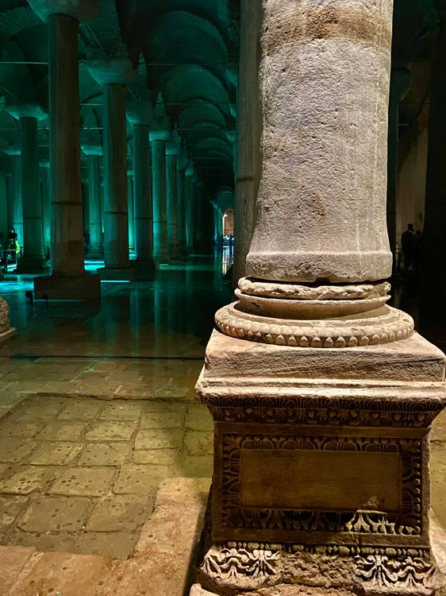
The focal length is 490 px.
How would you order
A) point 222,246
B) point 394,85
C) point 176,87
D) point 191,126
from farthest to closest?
point 222,246, point 191,126, point 176,87, point 394,85

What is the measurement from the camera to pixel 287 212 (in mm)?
1863

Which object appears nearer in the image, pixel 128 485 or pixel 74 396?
pixel 128 485

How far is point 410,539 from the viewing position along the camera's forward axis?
1736 mm

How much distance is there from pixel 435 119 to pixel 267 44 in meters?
9.22

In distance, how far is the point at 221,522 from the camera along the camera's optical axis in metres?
1.78

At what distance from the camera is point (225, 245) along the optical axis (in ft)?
161

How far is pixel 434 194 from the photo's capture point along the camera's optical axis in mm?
9820

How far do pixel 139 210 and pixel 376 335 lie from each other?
552 inches

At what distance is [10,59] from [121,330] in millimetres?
11715

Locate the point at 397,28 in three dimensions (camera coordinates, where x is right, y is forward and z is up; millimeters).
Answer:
(4124, 11602, 6350)

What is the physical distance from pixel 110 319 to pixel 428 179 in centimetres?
691

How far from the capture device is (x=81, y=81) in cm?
1828

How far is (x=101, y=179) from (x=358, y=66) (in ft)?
99.4

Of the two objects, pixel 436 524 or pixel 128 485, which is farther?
pixel 128 485

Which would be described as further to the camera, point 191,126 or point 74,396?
point 191,126

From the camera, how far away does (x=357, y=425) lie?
66.9 inches

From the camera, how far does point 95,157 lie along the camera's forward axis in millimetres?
23812

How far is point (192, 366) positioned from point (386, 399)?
11.8 ft

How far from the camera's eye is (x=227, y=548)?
5.83 ft

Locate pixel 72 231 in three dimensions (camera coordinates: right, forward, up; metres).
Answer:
(-2.93, 9.59, 1.29)

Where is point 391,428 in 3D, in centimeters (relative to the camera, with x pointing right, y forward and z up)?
(58, 170, -45)

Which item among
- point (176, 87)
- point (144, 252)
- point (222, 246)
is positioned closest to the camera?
point (144, 252)
